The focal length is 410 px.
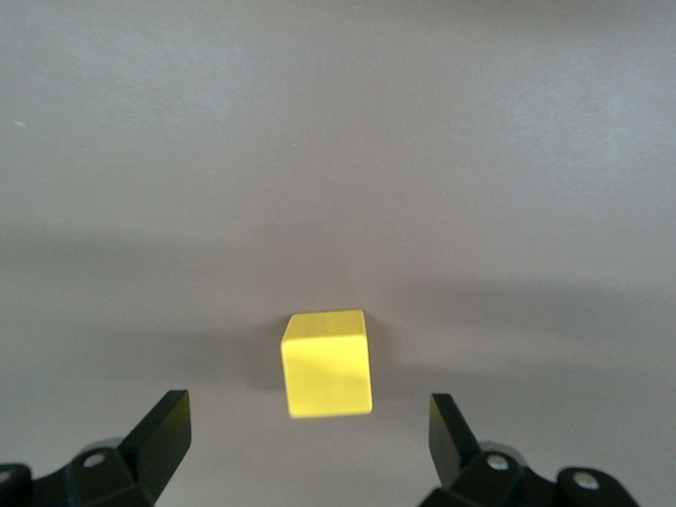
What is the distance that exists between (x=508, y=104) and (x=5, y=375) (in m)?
0.40

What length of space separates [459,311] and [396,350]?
0.05 meters

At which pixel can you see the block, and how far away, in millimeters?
(327,362), 241 millimeters

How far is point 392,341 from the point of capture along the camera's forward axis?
28.7 cm

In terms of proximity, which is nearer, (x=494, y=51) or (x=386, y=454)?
(x=494, y=51)

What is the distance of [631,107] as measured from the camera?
0.837 ft

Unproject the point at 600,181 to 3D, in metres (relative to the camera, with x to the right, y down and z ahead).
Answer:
(0.169, -0.048, 0.264)

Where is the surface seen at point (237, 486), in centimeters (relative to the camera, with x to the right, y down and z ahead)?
(-7.9, 17.8, 31.1)

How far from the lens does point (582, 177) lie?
0.864 ft

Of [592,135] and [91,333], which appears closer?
[592,135]

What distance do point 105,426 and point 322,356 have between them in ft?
0.63

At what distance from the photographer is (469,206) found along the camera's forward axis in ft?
0.88

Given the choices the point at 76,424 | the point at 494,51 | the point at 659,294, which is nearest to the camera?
the point at 494,51

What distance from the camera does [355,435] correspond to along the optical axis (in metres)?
0.30

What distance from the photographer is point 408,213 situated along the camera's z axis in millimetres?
270

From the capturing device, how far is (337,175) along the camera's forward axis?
26.6 centimetres

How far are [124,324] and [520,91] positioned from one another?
0.31 metres

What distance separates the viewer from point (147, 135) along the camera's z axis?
0.26 metres
